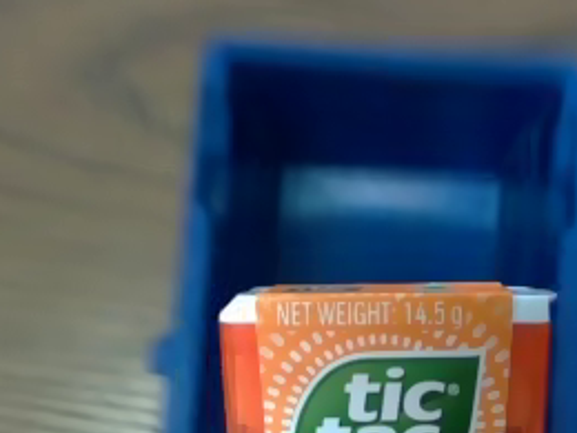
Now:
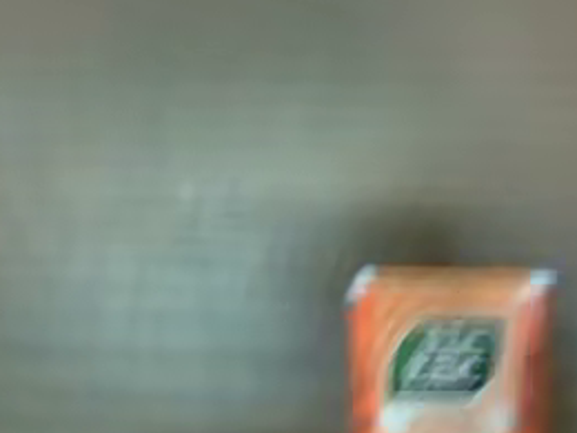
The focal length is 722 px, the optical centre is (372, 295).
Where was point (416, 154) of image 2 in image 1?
out of view
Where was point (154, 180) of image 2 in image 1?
out of view
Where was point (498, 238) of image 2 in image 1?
out of view
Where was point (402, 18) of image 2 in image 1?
out of view
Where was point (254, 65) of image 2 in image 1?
out of view
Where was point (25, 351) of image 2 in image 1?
out of view
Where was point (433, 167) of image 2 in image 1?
out of view
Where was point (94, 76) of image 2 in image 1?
out of view
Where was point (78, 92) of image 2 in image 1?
out of view
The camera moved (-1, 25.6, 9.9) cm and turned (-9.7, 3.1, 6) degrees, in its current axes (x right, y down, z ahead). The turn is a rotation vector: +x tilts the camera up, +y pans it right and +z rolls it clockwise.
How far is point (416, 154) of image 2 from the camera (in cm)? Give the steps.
Match in image 1: out of view, so can't triangulate
Estimated depth ≈ 15.6 cm
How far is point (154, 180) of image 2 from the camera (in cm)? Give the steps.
Match in image 1: out of view, so can't triangulate
Estimated depth ≈ 15.4 cm
